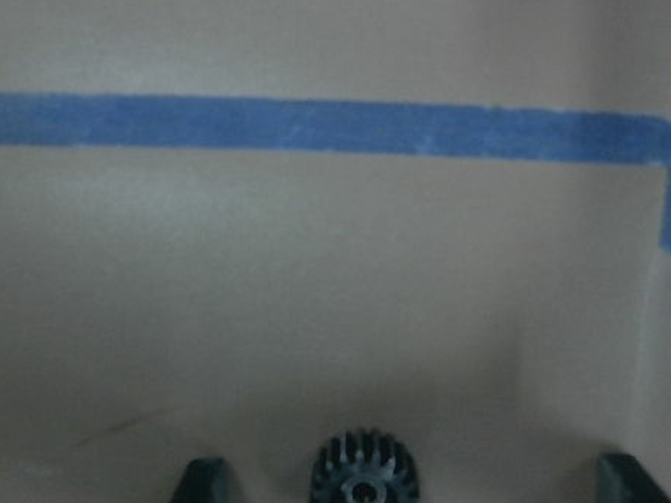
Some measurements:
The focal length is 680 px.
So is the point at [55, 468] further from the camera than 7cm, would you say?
Yes.
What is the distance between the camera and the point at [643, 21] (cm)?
12.6cm.
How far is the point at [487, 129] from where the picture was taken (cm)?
13.1cm.
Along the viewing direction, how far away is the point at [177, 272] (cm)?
13.9cm.
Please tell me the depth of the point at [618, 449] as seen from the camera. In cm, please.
14.3cm.
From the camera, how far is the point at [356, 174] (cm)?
13.4cm.
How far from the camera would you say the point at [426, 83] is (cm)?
13.0cm.
